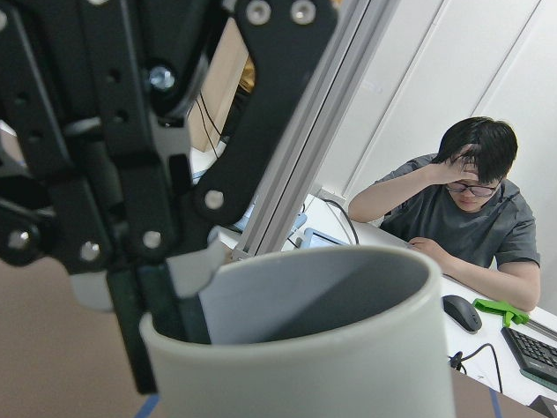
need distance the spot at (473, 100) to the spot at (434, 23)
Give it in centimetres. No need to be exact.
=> 46 cm
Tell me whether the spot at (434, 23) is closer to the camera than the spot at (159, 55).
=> no
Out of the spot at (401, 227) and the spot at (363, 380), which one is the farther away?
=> the spot at (401, 227)
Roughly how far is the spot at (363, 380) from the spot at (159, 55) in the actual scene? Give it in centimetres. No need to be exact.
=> 9 cm
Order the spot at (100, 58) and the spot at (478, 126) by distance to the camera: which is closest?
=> the spot at (100, 58)
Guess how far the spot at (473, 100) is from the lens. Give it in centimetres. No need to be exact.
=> 222 cm
